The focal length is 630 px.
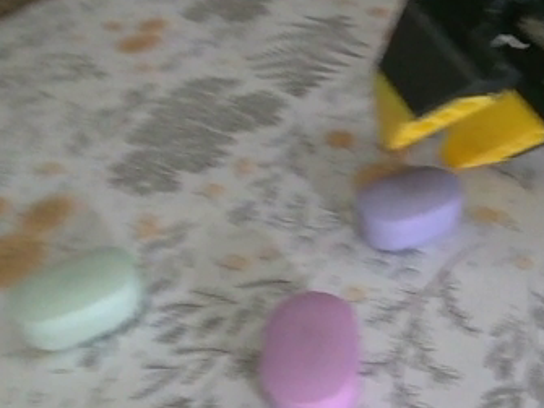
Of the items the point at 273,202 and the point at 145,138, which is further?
the point at 145,138

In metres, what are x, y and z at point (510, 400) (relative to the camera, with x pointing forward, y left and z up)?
(0.251, -0.099, -0.082)

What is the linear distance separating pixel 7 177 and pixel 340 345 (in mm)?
278

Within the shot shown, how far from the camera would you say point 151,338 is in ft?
1.00

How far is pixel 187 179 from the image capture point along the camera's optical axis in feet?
1.34

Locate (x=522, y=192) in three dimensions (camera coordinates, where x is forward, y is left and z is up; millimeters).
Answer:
(355, -146, 7)

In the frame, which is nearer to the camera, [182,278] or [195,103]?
[182,278]

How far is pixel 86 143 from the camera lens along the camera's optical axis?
0.46 meters

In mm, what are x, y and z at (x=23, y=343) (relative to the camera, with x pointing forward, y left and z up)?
(315, 117, -67)

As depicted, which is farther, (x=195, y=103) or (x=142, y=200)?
(x=195, y=103)

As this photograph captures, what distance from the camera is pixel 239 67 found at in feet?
1.73

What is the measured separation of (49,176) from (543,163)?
0.32m

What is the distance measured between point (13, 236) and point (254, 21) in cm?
31.7

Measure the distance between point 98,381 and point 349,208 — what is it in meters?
0.16

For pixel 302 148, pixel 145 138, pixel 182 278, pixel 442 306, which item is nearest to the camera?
pixel 442 306

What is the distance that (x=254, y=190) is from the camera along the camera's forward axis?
38.9cm

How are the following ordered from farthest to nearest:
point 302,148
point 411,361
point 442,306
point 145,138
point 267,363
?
1. point 145,138
2. point 302,148
3. point 442,306
4. point 411,361
5. point 267,363

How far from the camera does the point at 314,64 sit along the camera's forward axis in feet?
1.70

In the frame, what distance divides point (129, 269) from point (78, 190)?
0.12m

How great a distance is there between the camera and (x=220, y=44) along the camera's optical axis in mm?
567

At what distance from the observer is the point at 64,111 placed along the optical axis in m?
0.50

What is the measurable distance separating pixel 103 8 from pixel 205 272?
1.408 feet

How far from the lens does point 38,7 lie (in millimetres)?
692
